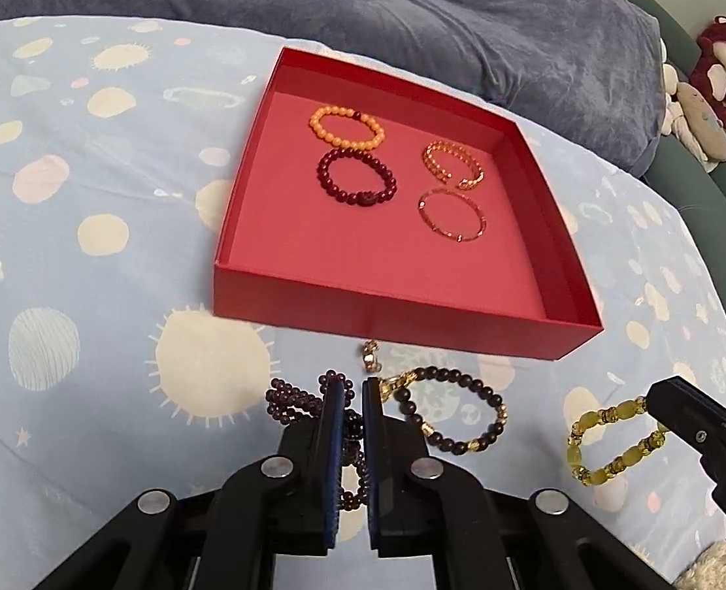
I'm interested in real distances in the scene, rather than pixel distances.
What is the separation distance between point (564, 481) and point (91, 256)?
1.064ft

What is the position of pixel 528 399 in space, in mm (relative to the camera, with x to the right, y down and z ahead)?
(111, 70, 246)

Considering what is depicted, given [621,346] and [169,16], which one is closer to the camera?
[621,346]

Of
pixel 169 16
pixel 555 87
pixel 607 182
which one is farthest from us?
pixel 555 87

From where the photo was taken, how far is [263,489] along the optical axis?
0.235 ft

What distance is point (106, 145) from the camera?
9.38 inches

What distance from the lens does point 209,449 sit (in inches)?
6.67

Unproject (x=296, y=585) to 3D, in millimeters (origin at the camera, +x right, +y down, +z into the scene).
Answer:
(-29, 133, 147)

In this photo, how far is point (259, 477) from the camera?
0.07m

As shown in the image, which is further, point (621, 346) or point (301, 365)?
point (621, 346)

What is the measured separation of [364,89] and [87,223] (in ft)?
0.85

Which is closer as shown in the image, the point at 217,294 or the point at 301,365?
the point at 217,294

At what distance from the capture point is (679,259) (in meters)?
0.48

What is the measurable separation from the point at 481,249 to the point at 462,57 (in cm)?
72.6

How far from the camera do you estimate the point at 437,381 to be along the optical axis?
232 millimetres

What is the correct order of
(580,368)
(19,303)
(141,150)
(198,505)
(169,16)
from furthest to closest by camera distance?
(169,16)
(580,368)
(141,150)
(19,303)
(198,505)

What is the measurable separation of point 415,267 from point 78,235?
220mm

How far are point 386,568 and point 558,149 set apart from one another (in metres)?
0.53

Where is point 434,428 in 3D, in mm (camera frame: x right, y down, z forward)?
(40, 75, 215)

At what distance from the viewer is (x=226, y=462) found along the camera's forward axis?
0.17 m

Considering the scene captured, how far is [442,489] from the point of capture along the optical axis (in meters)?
0.07

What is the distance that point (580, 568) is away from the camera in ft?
0.16

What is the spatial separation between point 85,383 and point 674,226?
803mm
